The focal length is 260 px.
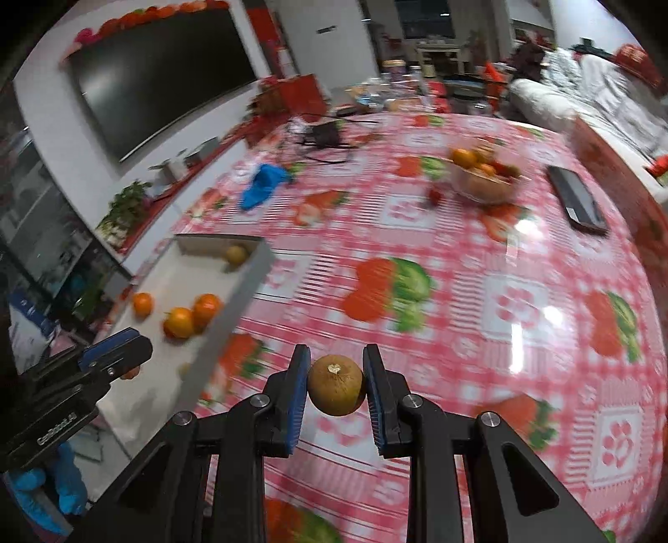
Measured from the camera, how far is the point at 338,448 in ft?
0.521

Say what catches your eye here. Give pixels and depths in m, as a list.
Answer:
- brown round fruit (336, 391): 0.094 m
- bench (480, 259): 0.227 m

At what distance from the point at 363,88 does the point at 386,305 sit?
41.35 inches

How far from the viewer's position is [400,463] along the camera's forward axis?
14.2cm

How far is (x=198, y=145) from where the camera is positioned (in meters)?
1.760

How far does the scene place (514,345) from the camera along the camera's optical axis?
168 mm

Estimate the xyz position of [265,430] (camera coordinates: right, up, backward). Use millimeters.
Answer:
(-21, -43, -66)

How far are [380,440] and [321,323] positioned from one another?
16.6cm

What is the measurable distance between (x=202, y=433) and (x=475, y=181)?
12.72 inches

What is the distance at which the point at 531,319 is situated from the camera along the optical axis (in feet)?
0.576

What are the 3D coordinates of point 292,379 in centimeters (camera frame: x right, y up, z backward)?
(-1.6, -3.4, -8.8)

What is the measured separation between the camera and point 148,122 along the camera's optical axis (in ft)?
3.878

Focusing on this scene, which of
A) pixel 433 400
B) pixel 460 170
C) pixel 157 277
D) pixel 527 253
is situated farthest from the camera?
pixel 157 277

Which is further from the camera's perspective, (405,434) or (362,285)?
(362,285)

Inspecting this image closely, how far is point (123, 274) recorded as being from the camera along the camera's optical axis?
1152mm

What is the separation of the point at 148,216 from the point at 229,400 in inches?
66.78

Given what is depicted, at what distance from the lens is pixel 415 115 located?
0.514m

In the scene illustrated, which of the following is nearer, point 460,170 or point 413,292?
point 413,292
